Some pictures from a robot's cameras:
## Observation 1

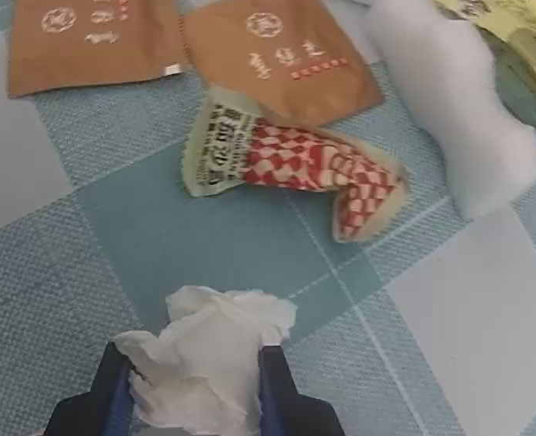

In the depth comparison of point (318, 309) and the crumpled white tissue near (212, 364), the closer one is the crumpled white tissue near (212, 364).
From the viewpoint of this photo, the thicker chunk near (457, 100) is 149 millimeters away.
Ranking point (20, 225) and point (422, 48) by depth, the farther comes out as point (422, 48).
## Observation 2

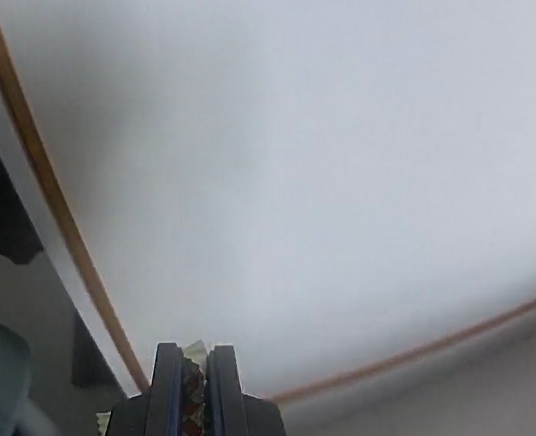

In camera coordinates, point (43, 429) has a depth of 469 millimeters.
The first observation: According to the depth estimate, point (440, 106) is 156 millimeters from the camera.
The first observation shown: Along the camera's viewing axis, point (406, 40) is 161 millimeters out.
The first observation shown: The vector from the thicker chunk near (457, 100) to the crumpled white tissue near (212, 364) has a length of 114 millimeters.
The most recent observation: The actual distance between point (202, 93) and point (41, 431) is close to 425 millimeters.
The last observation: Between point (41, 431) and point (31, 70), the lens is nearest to point (31, 70).
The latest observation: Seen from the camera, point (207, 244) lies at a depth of 364 millimeters.
